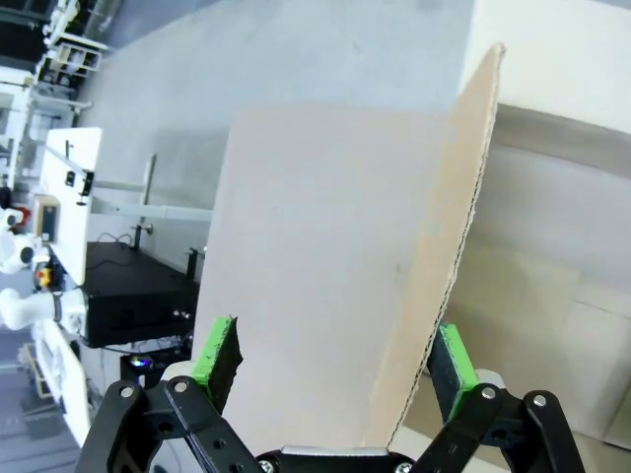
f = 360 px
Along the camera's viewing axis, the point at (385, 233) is 38.2 cm out.
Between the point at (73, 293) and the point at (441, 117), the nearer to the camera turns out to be the point at (441, 117).
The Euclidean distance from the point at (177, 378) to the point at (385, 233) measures 31.2 cm.
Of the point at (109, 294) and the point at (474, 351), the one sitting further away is the point at (109, 294).
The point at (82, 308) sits 124.1 cm from the camera.
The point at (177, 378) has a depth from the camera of 9.8 cm.
